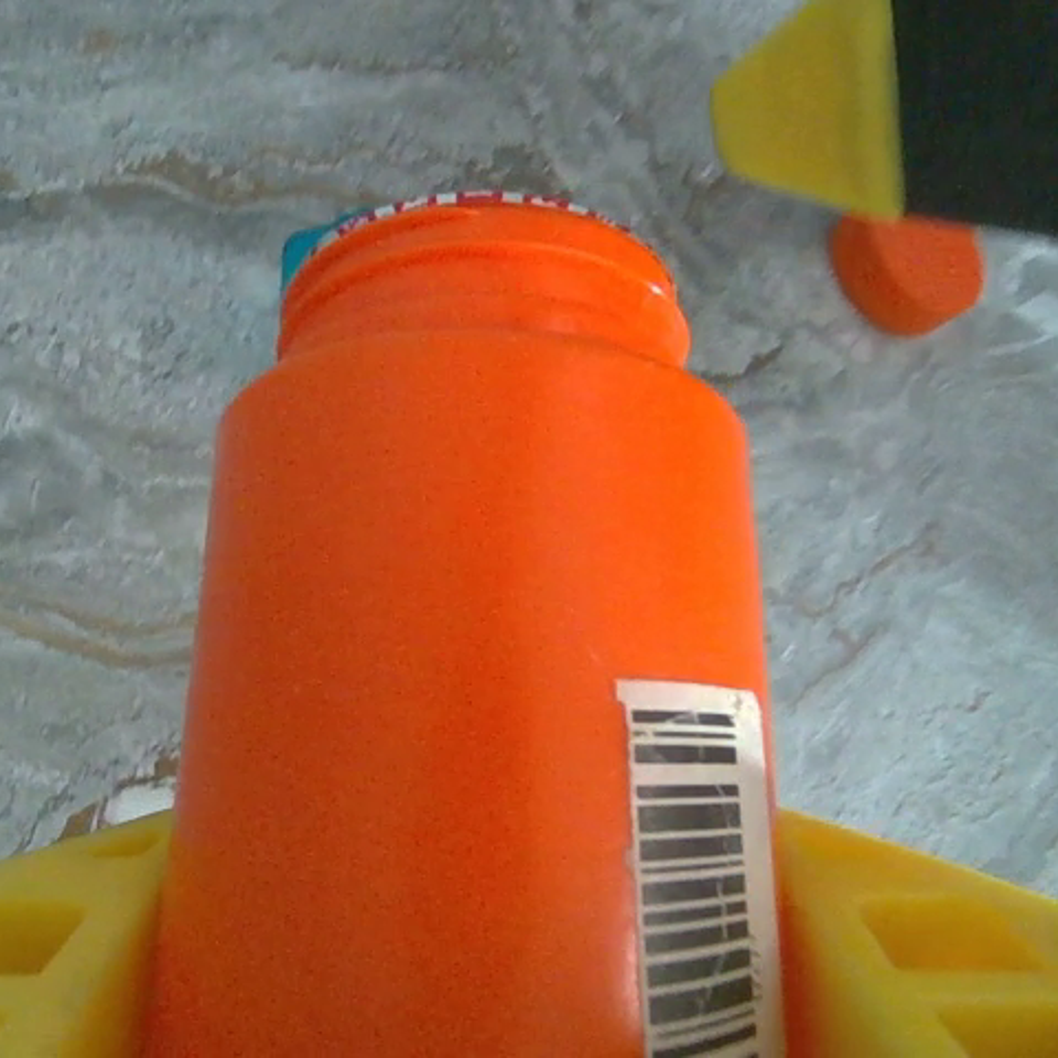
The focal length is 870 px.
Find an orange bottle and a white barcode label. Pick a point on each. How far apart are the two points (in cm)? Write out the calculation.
Orange bottle: at (477, 794), depth ≈ 5.9 cm
White barcode label: at (706, 909), depth ≈ 6.3 cm
Difference in the image plane ≈ 1.9 cm
Depth difference = 6.3 − 5.9 = 0.4 cm
Distance = √(difference in the image plane² + depth difference²) = √(1.9² + 0.4²) = 1.9 cm
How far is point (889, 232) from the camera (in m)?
0.283
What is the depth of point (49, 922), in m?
0.068
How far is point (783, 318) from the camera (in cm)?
27.8
